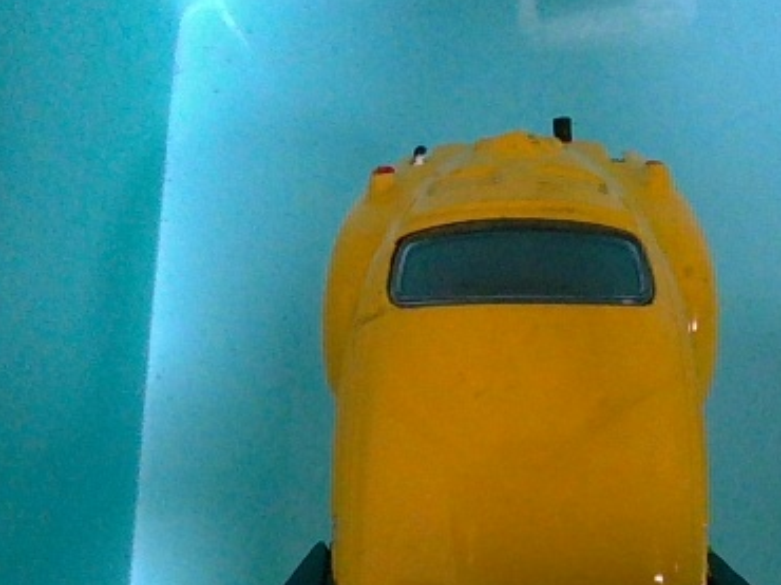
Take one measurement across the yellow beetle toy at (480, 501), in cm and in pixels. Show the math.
Real span ≈ 3.5 cm
Endpoints: (332, 500), (708, 504)
Apparent span = √((708 − 332)² + (504 − 500)²) = 376 px
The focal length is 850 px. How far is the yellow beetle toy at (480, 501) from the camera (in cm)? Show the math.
Depth = focal length × real span / apparent span = 850 × 3.5 / 376 = 7.9 cm
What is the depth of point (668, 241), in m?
0.09
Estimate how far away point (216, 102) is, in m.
0.17
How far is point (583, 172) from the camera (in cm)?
9.3
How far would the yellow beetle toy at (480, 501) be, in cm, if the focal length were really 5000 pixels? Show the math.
Depth = focal length × real span / apparent span = 5000 × 3.5 / 376 = 46.5 cm
